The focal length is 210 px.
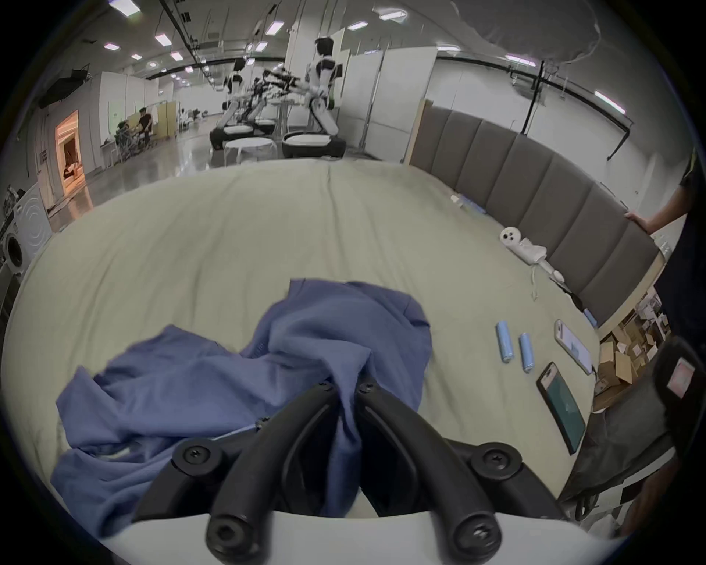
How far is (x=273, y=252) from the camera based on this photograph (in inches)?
11.75

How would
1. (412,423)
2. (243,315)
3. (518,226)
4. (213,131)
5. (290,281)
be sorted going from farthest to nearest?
1. (213,131)
2. (518,226)
3. (290,281)
4. (243,315)
5. (412,423)

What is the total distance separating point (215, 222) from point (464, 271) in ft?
1.59

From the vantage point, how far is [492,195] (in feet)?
2.06

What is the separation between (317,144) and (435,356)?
231.5 centimetres

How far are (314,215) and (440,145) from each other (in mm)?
762

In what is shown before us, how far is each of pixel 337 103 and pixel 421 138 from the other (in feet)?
10.89

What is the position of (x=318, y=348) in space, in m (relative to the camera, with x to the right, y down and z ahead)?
(-0.019, 0.036, 0.111)

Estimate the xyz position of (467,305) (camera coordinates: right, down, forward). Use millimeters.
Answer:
(181, 34, 300)

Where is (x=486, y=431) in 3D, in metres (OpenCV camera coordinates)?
(0.147, 0.164, 0.162)

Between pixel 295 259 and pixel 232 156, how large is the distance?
3.908 ft

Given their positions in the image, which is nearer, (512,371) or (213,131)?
(512,371)

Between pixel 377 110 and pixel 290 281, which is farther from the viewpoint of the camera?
pixel 377 110

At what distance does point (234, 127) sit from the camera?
2365 millimetres

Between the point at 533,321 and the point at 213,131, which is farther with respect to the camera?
the point at 213,131

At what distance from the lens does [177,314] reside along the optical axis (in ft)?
0.63

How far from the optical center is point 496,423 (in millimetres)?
168

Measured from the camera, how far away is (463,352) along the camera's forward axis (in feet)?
0.77

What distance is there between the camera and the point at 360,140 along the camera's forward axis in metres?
2.87

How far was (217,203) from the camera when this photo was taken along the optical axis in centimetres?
38.5

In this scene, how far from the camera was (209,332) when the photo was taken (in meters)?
0.19

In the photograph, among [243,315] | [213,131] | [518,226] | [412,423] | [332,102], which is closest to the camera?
[412,423]

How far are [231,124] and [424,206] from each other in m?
3.92
